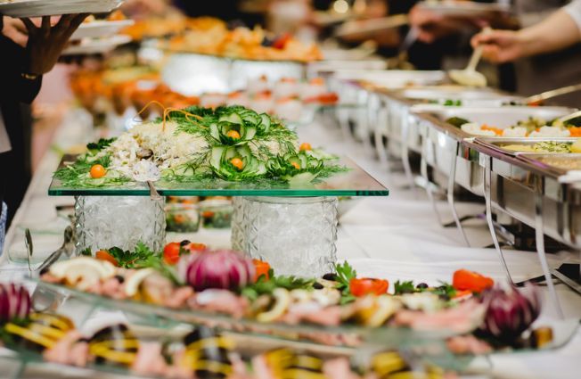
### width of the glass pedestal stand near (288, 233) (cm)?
13.8 cm

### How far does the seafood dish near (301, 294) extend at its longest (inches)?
21.6 in

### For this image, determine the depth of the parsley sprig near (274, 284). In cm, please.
137.0 cm

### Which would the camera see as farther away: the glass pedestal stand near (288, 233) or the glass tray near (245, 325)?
the glass pedestal stand

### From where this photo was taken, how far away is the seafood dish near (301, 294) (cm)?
133.4 cm

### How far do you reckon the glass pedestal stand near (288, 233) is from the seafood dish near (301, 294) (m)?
0.224 m

